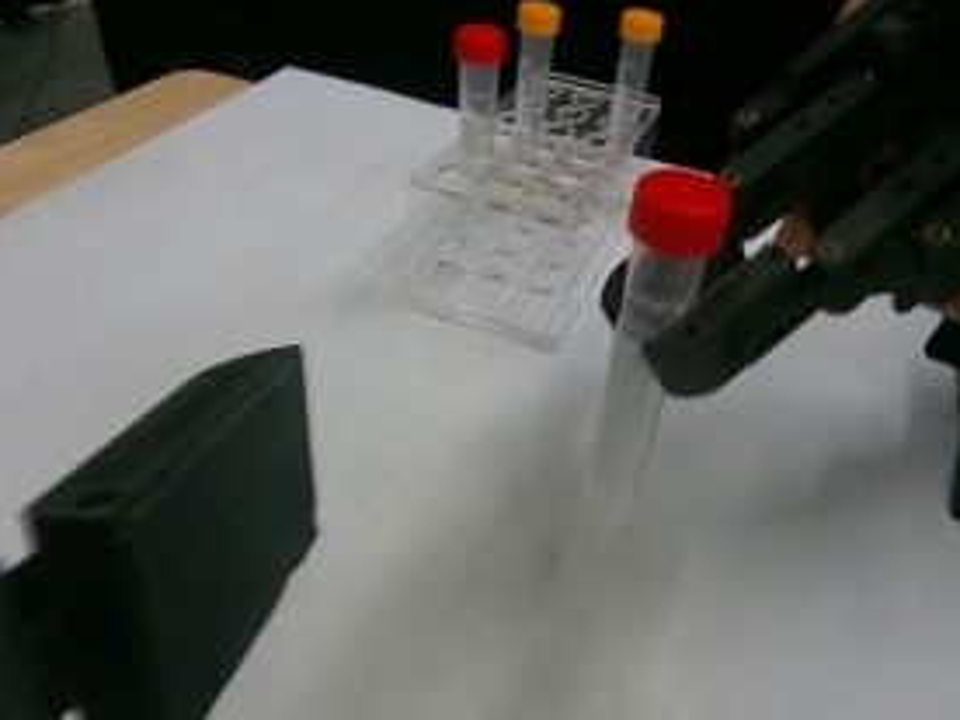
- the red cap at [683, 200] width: 20 mm
